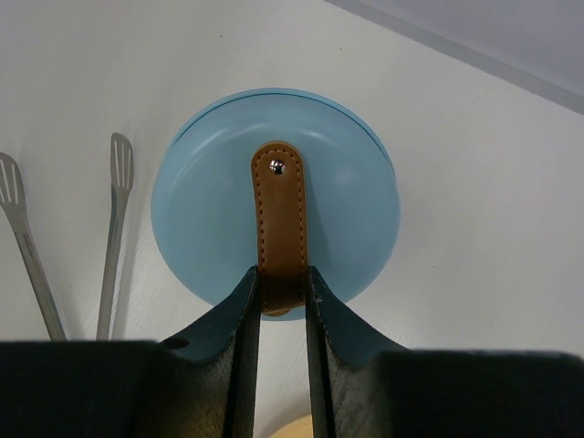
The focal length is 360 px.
Query: I want to know how far the strap located at (280, 219) is from the camera. Give it in cm.
Result: 14.0
Query: How far from the camera would you say the lid located at (201, 210) is, in cm?
Result: 15.0
Query: Distance from the lid located at (201, 210) to the strap located at (280, 219), in cm?
Result: 3.5
